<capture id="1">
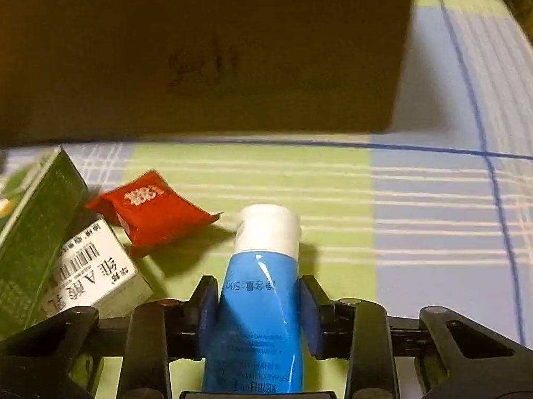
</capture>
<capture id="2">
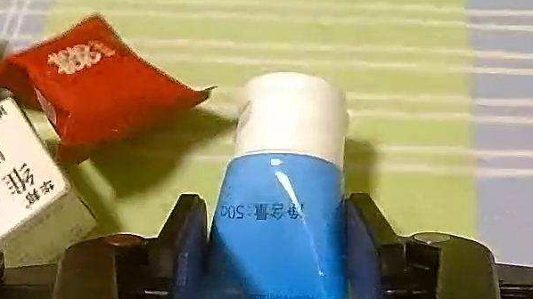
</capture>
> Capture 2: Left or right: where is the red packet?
left
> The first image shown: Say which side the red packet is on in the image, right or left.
left
